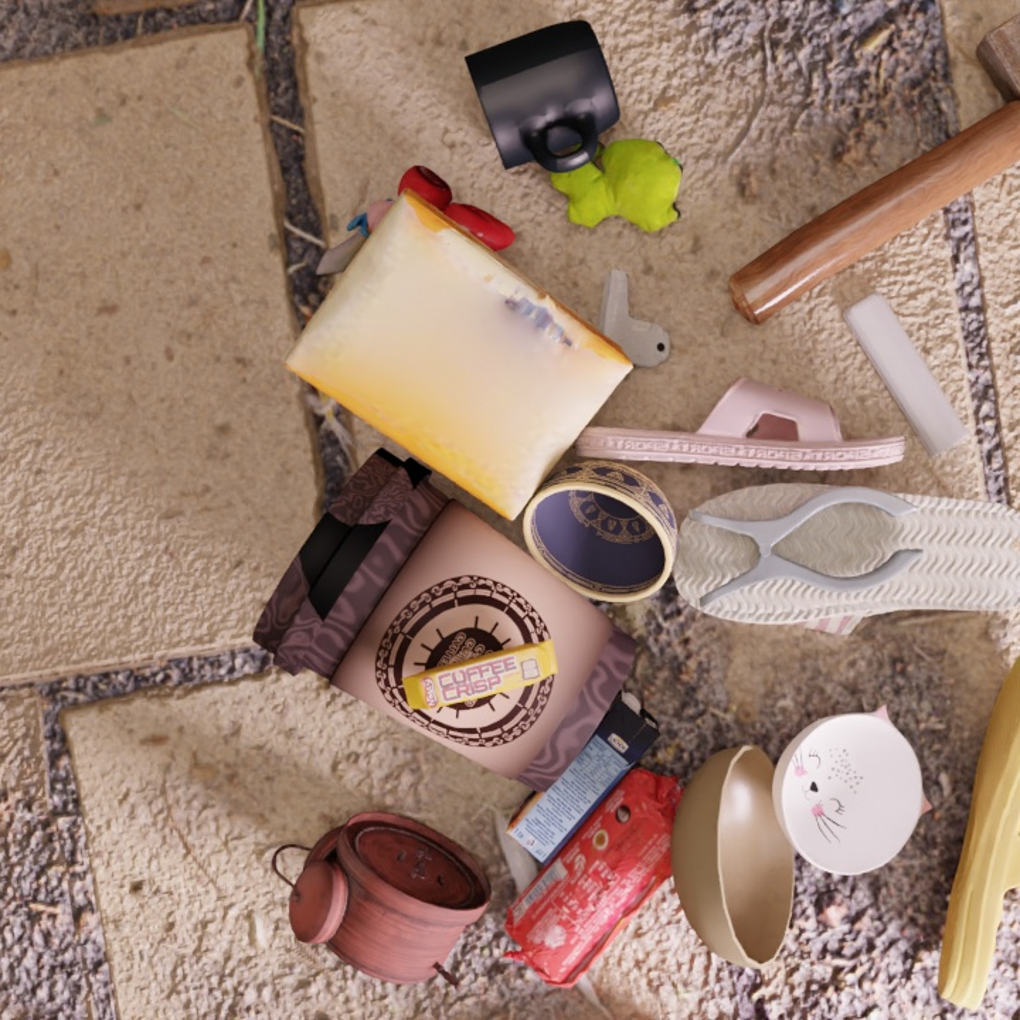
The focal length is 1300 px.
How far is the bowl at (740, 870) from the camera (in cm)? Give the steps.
Edges: (712, 756), (759, 967)
True span ≈ 15.4 cm
Span in the image = sqrt((759 - 712)^2 + (967 - 756)^2) = 216 px
Depth = focal length * true span / span in the image = 1300 * 15.4 / 216 = 92.7 cm
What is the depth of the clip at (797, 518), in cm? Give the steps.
Edges: (701, 523), (904, 499)
True span ≈ 14.5 cm
Span in the image = sqrt((904 - 701)^2 + (523 - 499)^2) = 204 px
Depth = focal length * true span / span in the image = 1300 * 14.5 / 204 = 92.4 cm
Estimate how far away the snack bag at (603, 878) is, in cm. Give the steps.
Edges: (678, 780), (516, 960)
True span ≈ 17.7 cm
Span in the image = sqrt((678 - 516)^2 + (960 - 780)^2) = 242 px
Depth = focal length * true span / span in the image = 1300 * 17.7 / 242 = 95.1 cm
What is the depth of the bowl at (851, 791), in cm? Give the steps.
Edges: (851, 713), (851, 875)
True span ≈ 11.9 cm
Span in the image = 875 - 713 = 162 px
Depth = focal length * true span / span in the image = 1300 * 11.9 / 162 = 95.5 cm
